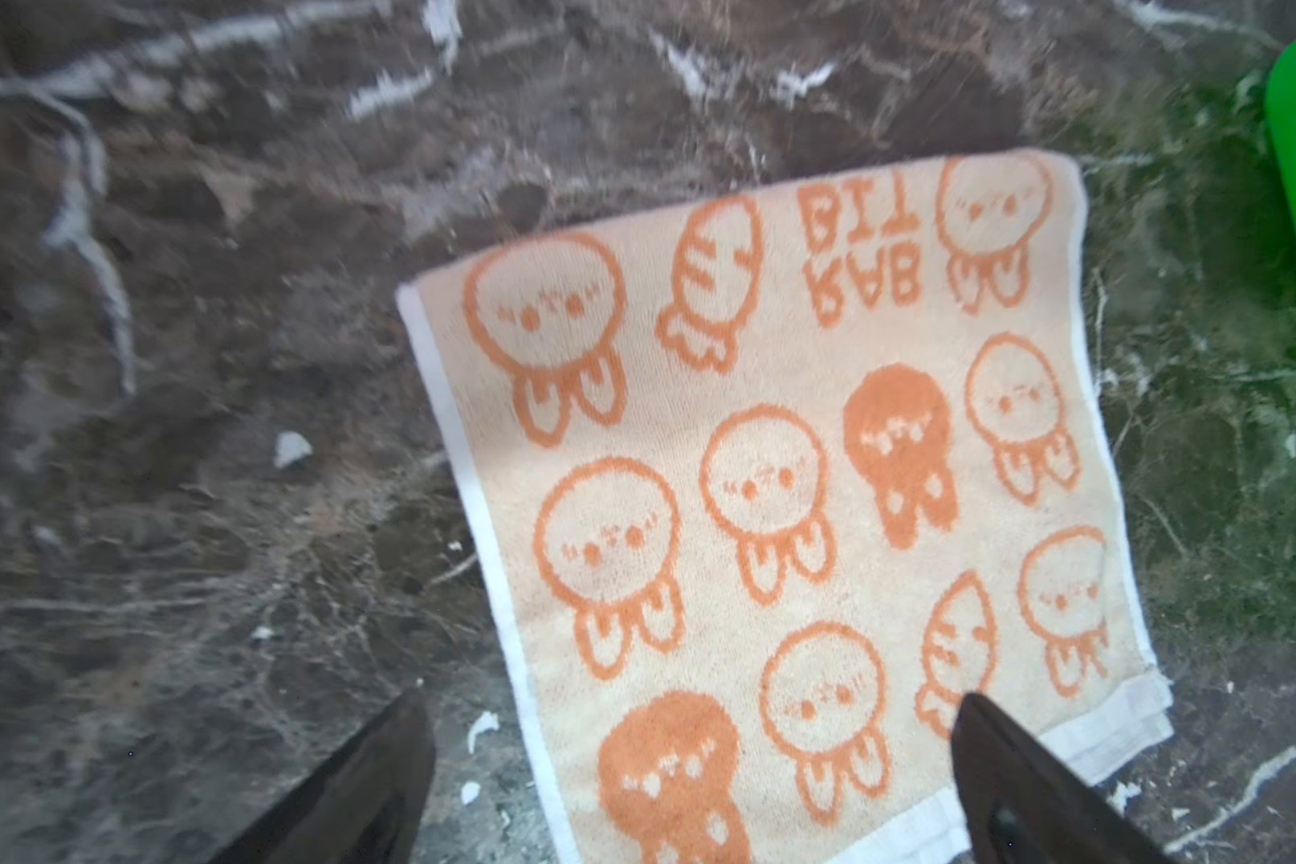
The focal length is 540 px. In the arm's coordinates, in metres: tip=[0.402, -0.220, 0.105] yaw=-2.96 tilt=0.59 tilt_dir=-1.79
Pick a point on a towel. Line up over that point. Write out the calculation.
Towel: at (769, 478)
Spot straight below the gripper: (612, 601)
Gap right in the image: about 0.057 m
Gap up in the image: about 0.037 m
Image right, in the arm's axes = (cos(yaw), sin(yaw)) = (cos(-2.96), sin(-2.96)) = (-0.984, -0.181)
Image up, in the arm's axes = (-sin(yaw), cos(yaw)) = (0.181, -0.984)
Move = gap right * image right + gap up * image up = 0.057 * (-0.984, -0.181) + 0.037 * (0.181, -0.984) = (-0.049, -0.047) m
Target = tip + move = (0.402, -0.220) + (-0.049, -0.047) = (0.353, -0.267) m
Length of the move = sqrt((-0.049)^2 + (-0.047)^2) = 0.068 m
Lined up to begin with (within 0.02 m)? 0.068 >= 0.02, so no
